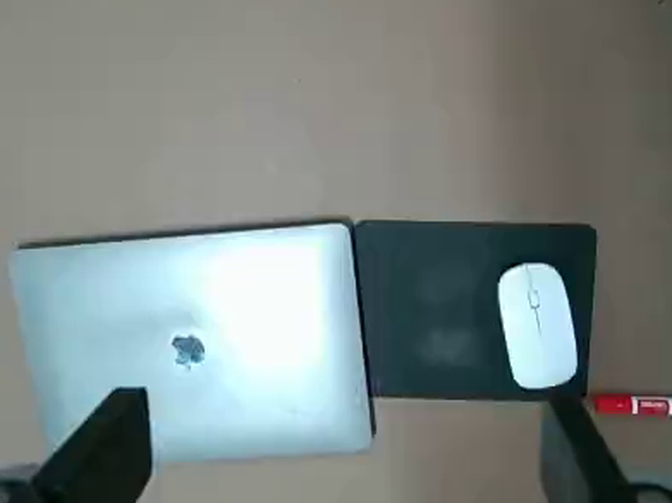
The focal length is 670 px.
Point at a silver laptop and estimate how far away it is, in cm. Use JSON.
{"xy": [236, 327], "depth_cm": 59.0}
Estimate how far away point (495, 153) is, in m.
0.564
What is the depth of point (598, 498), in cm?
10.3
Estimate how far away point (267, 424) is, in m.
0.605
